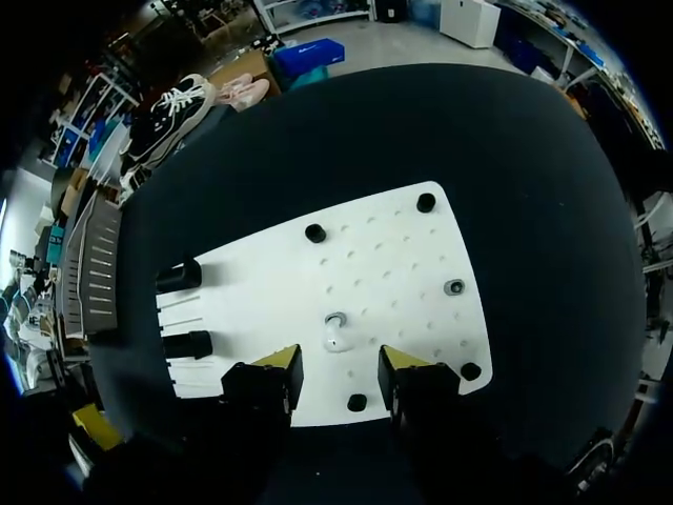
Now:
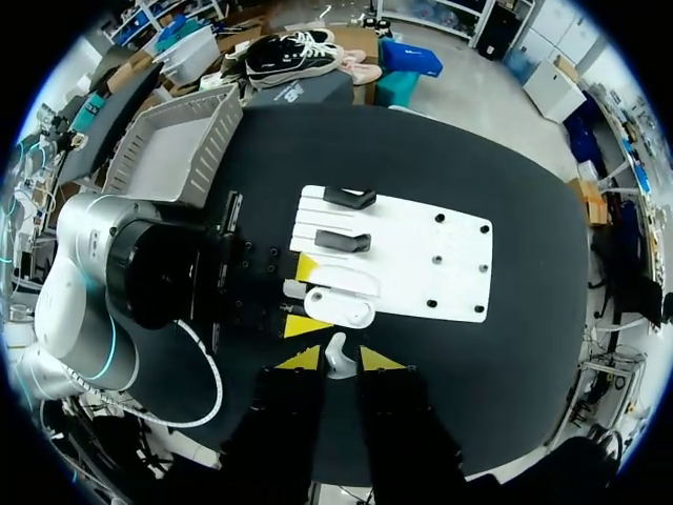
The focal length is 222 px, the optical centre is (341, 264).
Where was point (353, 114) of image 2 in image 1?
[194, 150]
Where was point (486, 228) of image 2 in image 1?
[428, 199]
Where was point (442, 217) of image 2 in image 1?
[317, 229]
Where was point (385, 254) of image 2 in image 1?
[251, 339]
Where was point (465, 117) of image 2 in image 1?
hidden
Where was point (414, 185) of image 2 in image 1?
[269, 198]
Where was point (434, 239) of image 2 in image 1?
[322, 278]
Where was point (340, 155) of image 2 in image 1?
[182, 214]
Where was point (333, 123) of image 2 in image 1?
[176, 176]
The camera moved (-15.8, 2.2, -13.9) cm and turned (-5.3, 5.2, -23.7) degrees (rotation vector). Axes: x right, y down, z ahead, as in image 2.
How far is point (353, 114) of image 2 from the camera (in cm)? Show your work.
Same point in image 1: (194, 150)
Lens distortion: too large to triangulate
Estimated depth ~ 33.0 cm
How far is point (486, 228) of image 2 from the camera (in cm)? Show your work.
Same point in image 1: (428, 199)
Lens distortion: too large to triangulate
Estimated depth ~ 28.4 cm
